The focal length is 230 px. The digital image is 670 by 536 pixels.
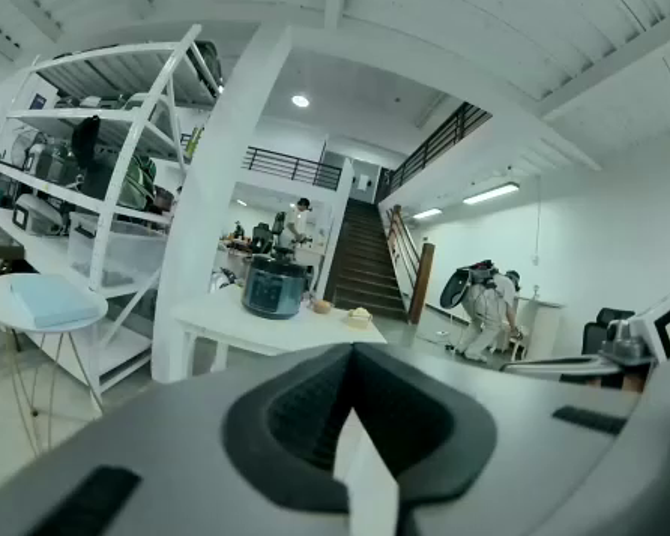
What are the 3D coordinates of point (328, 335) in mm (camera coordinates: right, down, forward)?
(-27, 266, 881)

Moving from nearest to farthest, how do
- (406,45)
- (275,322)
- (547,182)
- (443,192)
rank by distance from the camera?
(275,322), (406,45), (547,182), (443,192)

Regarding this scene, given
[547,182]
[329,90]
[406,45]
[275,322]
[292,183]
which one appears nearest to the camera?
[275,322]

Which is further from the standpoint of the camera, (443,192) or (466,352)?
(443,192)

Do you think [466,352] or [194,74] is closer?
[194,74]

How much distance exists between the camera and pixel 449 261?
4.626 meters

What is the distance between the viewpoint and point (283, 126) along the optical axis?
6729 mm

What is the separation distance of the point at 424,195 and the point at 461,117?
2016 mm

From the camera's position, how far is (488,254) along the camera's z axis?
347.6cm

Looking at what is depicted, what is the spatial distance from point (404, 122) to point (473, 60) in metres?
5.845

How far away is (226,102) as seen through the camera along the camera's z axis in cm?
111.7

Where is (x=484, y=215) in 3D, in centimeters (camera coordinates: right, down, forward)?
(284.9, -93.7, 369.6)

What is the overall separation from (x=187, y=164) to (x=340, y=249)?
231.7cm

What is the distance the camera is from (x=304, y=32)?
3.796 feet

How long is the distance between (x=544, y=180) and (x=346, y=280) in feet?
11.612

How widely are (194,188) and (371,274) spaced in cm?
345.9

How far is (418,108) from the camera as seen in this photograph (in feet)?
17.050

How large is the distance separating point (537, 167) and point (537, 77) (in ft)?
5.571

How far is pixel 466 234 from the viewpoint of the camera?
418.7 cm

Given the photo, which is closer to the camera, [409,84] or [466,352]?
[466,352]

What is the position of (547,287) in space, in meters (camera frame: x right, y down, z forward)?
(2.714, 0.351, 2.243)

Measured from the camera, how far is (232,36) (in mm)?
1212

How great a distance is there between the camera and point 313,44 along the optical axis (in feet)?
4.139
